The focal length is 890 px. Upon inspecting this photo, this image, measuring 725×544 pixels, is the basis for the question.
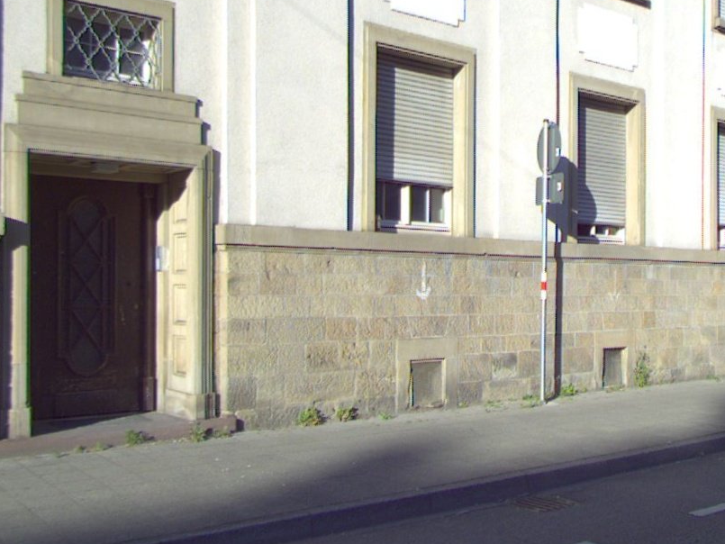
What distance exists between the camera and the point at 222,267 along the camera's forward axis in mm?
8475

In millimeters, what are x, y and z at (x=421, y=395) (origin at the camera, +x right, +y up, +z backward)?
(659, -1313, -9830)

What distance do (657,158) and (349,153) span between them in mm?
5226

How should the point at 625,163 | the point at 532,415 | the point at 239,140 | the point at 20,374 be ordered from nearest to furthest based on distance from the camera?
the point at 20,374, the point at 239,140, the point at 532,415, the point at 625,163

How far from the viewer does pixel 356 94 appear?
9364 mm

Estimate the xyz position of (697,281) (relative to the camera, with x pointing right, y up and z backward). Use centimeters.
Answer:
(492, -13, -1270)

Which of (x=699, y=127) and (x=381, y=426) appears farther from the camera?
(x=699, y=127)

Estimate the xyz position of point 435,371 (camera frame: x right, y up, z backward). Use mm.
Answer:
(836, -1082, -10013)

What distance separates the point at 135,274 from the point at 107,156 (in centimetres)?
131

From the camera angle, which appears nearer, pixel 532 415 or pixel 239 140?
pixel 239 140

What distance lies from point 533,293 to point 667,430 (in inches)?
106

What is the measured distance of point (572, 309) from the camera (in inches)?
437

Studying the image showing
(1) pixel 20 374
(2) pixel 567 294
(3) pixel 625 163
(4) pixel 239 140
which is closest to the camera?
(1) pixel 20 374

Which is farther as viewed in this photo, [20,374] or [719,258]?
[719,258]

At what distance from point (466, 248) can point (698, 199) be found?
471cm

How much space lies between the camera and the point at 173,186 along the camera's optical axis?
8.75 meters

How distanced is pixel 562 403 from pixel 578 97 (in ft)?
12.7

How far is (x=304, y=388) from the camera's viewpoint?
8.86 m

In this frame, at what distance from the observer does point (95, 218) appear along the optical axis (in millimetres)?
8554

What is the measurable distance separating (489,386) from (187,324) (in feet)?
12.1

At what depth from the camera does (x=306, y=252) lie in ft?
29.1

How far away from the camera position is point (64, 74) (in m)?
7.78

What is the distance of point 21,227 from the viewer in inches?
293
